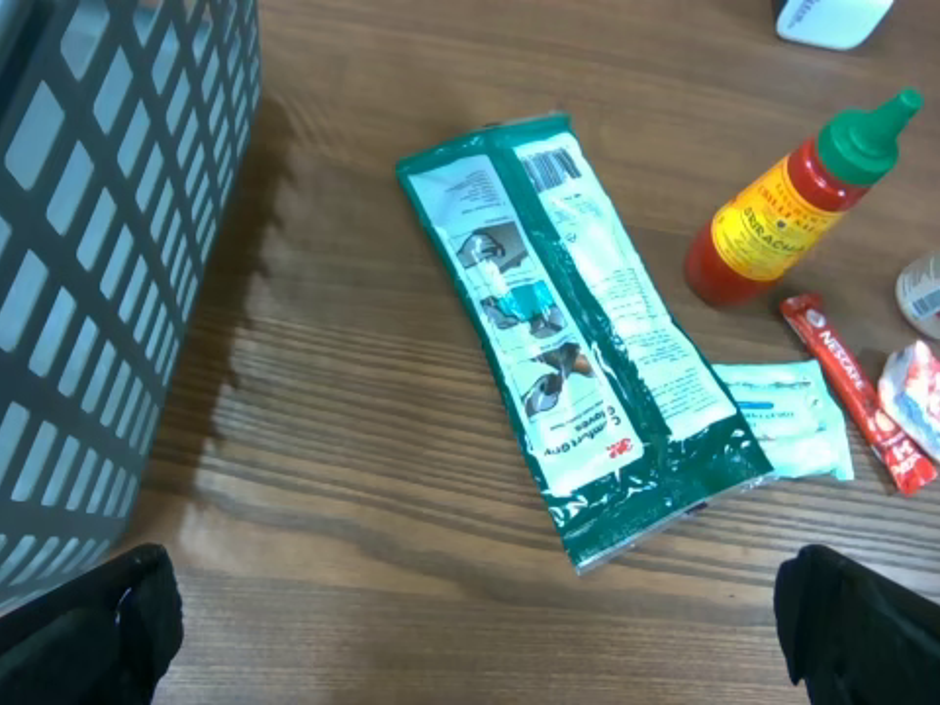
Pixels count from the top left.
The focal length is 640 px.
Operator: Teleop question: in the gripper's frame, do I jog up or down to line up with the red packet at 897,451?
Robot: down
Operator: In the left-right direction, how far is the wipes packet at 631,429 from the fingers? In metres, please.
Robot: right: 0.085
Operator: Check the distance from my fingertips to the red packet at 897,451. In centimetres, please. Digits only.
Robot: 43.8
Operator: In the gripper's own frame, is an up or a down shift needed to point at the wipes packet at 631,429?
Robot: down
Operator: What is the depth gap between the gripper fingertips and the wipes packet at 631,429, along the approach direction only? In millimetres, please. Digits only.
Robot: 249
